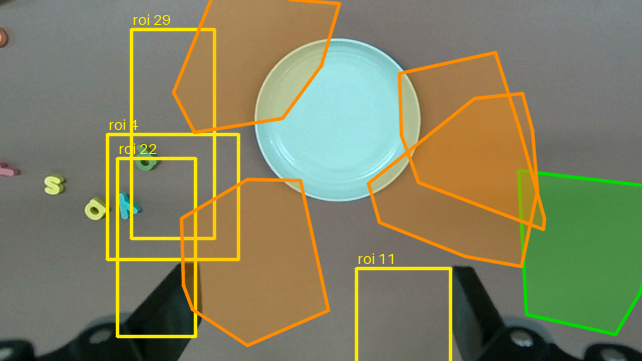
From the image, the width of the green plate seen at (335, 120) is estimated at 0.20 metres.
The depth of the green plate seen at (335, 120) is 0.53 metres.
